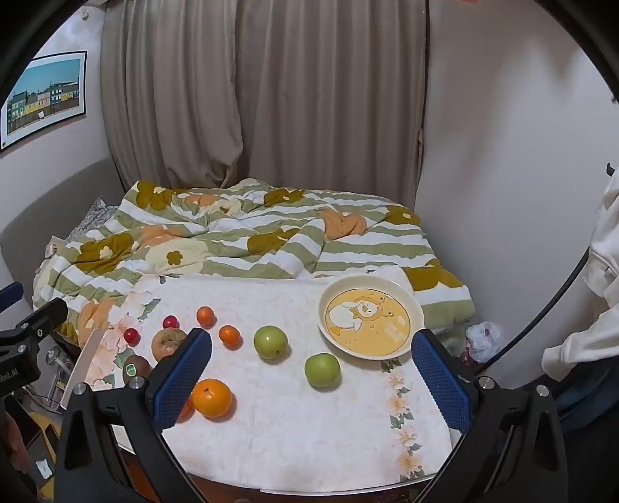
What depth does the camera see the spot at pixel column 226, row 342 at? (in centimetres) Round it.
Roughly 36cm from the viewpoint.
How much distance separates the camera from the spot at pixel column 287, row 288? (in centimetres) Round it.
Looks like 49cm.
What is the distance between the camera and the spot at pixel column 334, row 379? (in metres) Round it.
Close to 0.31m.
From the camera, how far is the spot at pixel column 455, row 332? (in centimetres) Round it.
It's 65cm away.
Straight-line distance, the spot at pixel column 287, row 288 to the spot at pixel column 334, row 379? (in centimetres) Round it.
My estimate is 23cm.
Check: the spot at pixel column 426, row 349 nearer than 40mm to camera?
nope
